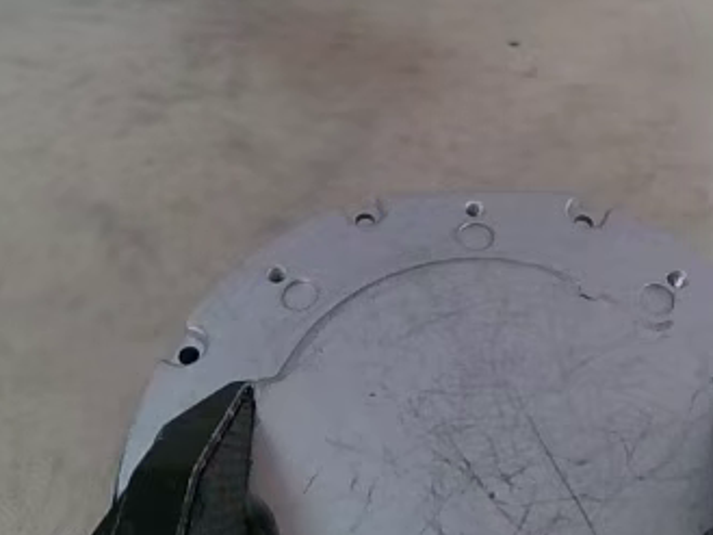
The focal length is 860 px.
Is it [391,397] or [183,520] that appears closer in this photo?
[183,520]

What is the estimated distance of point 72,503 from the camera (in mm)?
126

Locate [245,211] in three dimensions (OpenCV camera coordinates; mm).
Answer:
(-21, -11, 163)

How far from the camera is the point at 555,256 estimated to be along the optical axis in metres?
0.12

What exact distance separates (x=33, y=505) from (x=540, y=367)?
0.08 meters

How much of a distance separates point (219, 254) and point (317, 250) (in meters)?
0.04

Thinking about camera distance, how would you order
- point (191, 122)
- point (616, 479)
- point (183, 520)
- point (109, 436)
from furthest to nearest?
point (191, 122)
point (109, 436)
point (616, 479)
point (183, 520)

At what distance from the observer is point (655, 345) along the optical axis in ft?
0.35

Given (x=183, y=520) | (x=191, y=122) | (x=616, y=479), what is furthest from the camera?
(x=191, y=122)

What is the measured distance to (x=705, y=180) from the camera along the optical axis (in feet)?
0.53

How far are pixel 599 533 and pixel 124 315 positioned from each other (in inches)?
3.49

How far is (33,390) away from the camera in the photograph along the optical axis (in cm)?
13.9

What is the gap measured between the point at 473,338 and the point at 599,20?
11.4 centimetres

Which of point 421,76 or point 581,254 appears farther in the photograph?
point 421,76

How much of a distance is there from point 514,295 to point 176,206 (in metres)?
0.08

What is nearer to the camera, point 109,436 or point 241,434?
point 241,434

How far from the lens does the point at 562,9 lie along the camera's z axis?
0.20 meters

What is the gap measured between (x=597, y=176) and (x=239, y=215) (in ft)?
0.23

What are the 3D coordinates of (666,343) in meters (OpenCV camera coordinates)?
(0.039, 0.010, 0.107)

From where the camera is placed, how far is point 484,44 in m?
0.19

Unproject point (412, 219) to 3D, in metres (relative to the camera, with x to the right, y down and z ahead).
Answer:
(0.008, -0.007, 0.122)

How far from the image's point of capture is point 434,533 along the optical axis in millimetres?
95

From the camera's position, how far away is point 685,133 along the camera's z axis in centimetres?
16.9
